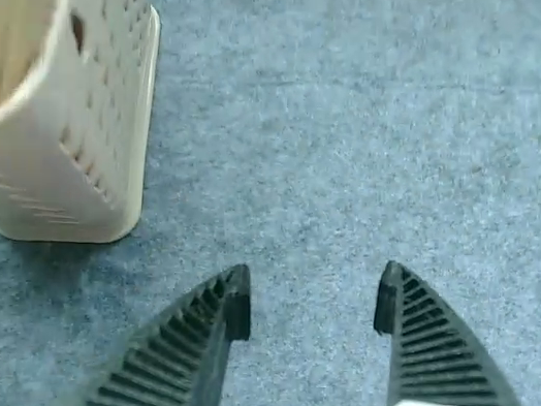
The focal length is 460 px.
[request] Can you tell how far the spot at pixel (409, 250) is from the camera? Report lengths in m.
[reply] 0.257
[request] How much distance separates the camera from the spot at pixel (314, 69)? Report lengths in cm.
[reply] 27.5
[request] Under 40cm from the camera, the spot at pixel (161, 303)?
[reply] Yes
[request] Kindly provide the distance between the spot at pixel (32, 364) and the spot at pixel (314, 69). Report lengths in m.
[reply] 0.212
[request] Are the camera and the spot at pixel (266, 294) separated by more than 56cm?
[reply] No
